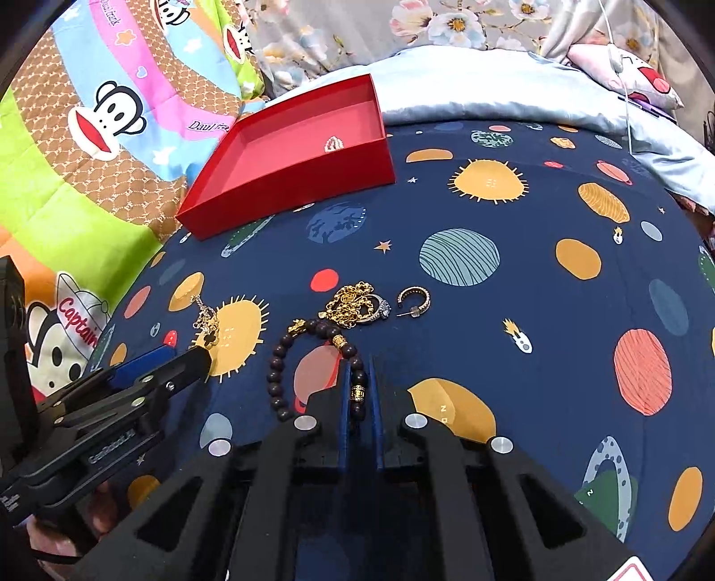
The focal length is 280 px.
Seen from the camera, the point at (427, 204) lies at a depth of 0.20 metres.
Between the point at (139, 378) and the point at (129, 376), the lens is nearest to the point at (139, 378).
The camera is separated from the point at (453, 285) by 0.15 metres.
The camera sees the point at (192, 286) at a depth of 0.23 metres.
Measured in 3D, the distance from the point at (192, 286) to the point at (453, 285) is 0.22 metres.
